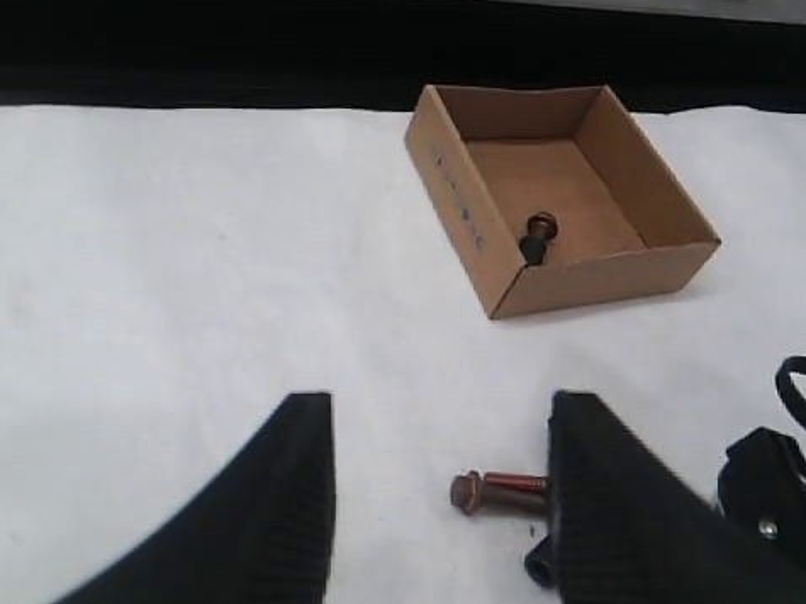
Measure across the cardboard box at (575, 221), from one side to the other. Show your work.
Real size ≈ 15.7 cm
Edge pixels: (512, 90), (614, 301)
Size in pixels = √((614 − 512)² + (301 − 90)²) = 234 px
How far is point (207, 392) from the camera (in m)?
0.393
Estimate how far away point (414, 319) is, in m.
0.463
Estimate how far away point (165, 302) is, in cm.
41.8
